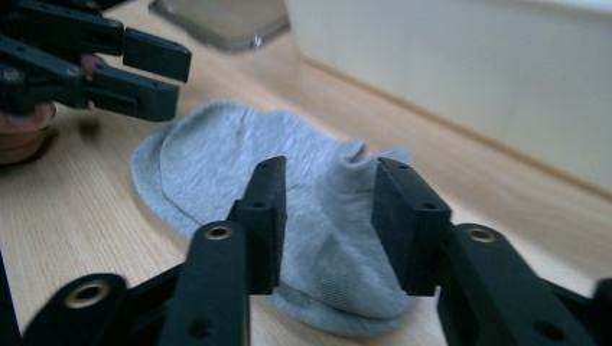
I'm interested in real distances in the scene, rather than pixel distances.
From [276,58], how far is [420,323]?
21.8cm

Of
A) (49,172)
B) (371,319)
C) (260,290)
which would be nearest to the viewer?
(260,290)

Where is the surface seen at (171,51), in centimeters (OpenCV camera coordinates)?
(-8.5, -7.7, 19.8)

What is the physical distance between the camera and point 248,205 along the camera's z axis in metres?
0.070

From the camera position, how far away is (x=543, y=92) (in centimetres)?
12.7

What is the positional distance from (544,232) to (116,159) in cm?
24.0

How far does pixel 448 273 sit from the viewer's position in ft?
0.224

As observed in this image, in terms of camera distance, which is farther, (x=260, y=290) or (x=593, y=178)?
(x=593, y=178)

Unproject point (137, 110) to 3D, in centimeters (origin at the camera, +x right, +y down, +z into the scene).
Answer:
(-9.1, -3.4, 17.0)

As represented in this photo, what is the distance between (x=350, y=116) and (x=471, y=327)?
15.6 centimetres

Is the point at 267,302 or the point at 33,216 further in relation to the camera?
the point at 33,216

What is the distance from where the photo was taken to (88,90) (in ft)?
0.515

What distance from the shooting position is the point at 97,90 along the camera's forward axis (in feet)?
0.523

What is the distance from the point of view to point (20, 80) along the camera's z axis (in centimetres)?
13.8

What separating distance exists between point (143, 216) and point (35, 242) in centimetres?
5.8

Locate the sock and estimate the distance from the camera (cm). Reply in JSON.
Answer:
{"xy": [238, 154], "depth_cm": 17.9}

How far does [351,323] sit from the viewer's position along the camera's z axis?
11.3 centimetres

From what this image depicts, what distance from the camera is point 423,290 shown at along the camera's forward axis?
7.5cm
